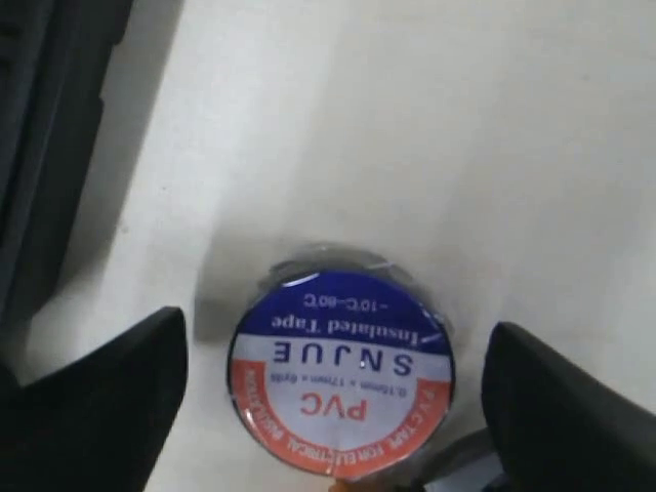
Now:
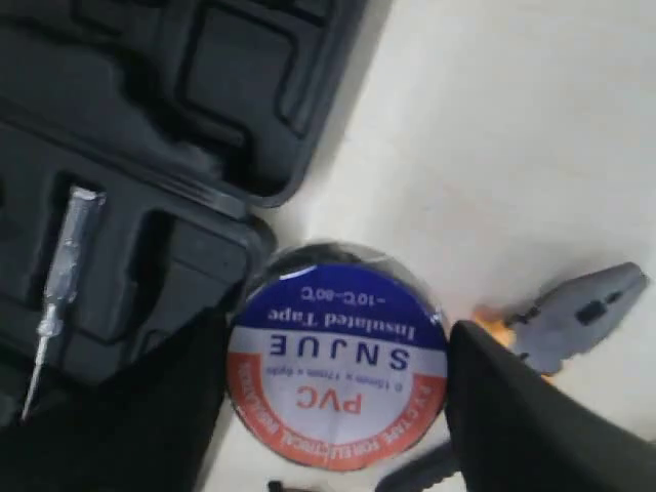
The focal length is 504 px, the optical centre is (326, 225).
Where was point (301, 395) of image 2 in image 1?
moved
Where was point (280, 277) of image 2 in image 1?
moved
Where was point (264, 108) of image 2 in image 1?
out of view
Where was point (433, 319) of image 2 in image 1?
moved
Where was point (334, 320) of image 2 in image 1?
moved
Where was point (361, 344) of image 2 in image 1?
moved
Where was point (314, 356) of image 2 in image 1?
moved
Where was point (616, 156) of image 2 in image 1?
[505, 230]
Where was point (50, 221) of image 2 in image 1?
out of view
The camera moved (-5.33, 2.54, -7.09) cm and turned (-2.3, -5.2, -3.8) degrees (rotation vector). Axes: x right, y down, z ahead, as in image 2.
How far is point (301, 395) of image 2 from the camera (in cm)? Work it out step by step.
In image 1: it moved, so can't triangulate
Depth ≈ 11.7 cm
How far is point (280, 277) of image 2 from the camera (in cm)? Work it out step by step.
In image 1: it moved, so can't triangulate
Depth ≈ 11.2 cm
